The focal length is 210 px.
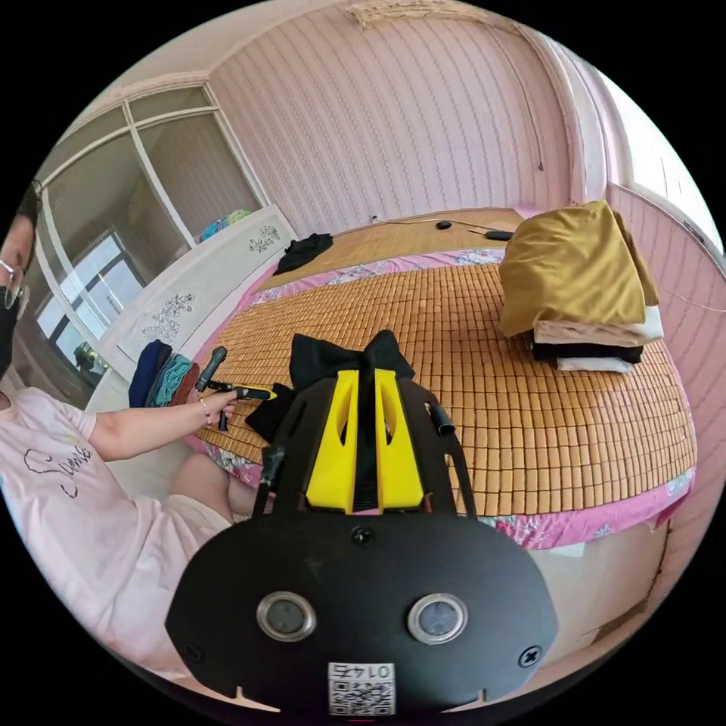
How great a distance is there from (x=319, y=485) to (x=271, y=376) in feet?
2.016

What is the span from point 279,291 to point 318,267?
25.7 cm

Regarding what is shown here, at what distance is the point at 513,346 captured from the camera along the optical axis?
1.299 feet

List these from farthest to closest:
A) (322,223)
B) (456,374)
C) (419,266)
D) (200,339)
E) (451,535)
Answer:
(322,223) > (200,339) > (419,266) > (456,374) > (451,535)

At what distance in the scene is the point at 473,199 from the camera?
1.027 metres

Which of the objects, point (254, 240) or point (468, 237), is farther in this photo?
point (254, 240)

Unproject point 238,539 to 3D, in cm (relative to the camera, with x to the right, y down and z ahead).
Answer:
(-3.4, 4.5, 4.0)

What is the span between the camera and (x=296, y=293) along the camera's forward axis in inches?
37.63

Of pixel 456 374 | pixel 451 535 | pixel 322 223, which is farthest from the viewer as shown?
pixel 322 223

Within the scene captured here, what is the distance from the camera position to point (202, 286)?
100.0 cm

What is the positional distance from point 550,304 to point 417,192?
4.830 ft

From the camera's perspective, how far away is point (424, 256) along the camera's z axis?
77.8 centimetres

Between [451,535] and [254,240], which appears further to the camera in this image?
[254,240]

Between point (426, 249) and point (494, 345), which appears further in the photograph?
point (426, 249)

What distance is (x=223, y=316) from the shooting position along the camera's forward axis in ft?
3.763

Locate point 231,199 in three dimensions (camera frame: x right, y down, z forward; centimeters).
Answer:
(-112.1, -144.0, 122.0)

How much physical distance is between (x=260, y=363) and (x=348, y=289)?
43.2 cm

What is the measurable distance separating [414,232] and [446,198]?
512mm

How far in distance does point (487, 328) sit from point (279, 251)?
5.354ft

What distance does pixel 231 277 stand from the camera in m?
1.162

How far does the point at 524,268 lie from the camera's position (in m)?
0.271

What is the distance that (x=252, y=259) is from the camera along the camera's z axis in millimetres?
1273

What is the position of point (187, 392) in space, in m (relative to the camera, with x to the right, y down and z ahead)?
(-0.742, 0.087, 0.706)
